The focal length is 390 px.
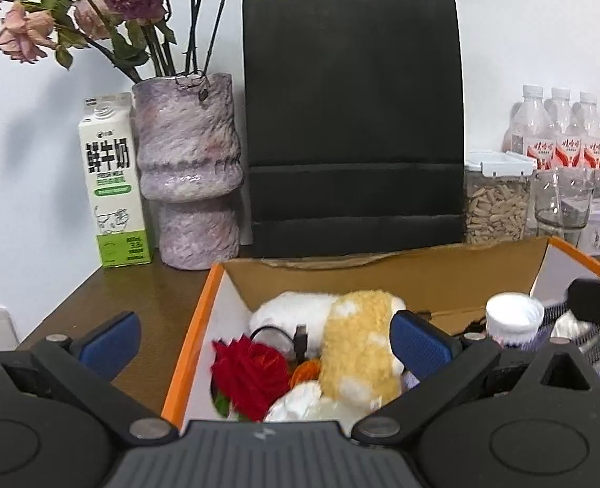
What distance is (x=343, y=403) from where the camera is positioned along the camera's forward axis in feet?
0.715

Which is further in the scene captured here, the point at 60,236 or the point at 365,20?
the point at 60,236

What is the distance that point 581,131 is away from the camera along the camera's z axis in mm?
487

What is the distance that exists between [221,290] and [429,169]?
28.1 centimetres

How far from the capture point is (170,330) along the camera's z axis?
0.363 meters

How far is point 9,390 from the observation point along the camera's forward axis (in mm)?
59

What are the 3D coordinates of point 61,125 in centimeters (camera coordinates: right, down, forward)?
(-39.0, -19.0, 53.6)

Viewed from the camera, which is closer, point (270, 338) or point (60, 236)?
point (270, 338)

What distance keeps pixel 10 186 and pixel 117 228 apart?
1.015 feet

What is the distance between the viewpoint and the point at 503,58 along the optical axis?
489mm

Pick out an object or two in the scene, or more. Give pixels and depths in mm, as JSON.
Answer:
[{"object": "milk carton", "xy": [115, 181], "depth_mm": 466}, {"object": "black paper bag", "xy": [353, 118], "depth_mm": 425}, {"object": "white-capped bottle", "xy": [513, 315], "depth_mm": 225}]

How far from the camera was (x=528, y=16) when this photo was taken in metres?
0.459

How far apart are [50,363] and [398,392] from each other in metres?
0.206

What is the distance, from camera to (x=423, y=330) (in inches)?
4.82

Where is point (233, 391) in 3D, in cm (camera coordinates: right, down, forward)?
(-3.8, 8.7, 21.8)

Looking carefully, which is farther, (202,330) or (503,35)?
(503,35)

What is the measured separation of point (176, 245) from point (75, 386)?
0.426 meters

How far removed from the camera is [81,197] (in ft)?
1.896
